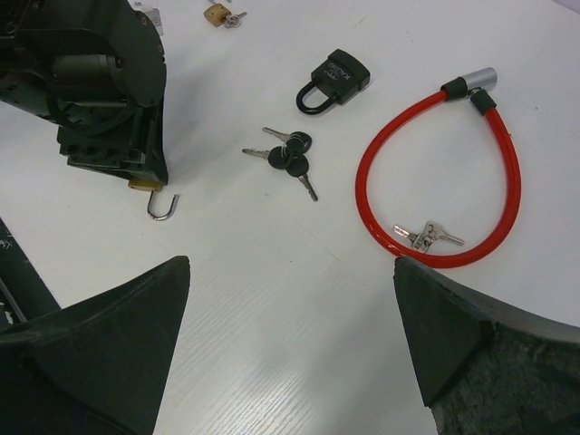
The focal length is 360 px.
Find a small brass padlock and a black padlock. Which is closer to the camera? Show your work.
Small brass padlock: at (216, 14), depth ≈ 48.5 cm
Black padlock: at (341, 77), depth ≈ 41.2 cm
Compare the depths: 41.2 < 48.5
Answer: black padlock
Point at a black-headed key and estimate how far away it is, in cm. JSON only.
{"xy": [299, 167], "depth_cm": 39.4}
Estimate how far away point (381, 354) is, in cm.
32.4
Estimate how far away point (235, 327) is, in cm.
34.3
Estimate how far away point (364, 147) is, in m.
0.405
